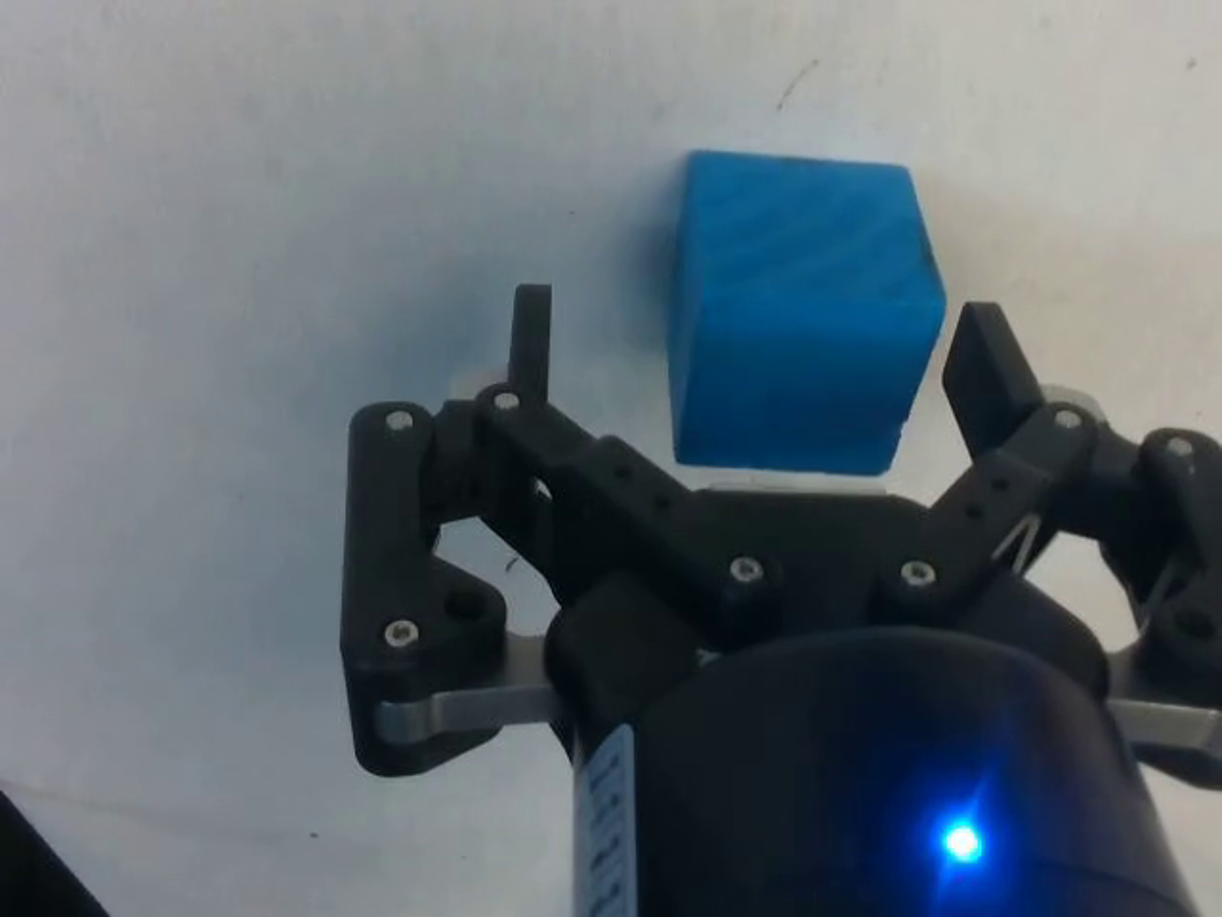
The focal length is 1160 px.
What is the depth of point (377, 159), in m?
0.263
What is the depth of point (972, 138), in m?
0.257
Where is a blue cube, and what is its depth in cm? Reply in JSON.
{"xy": [808, 314], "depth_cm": 22.8}
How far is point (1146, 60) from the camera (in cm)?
24.3
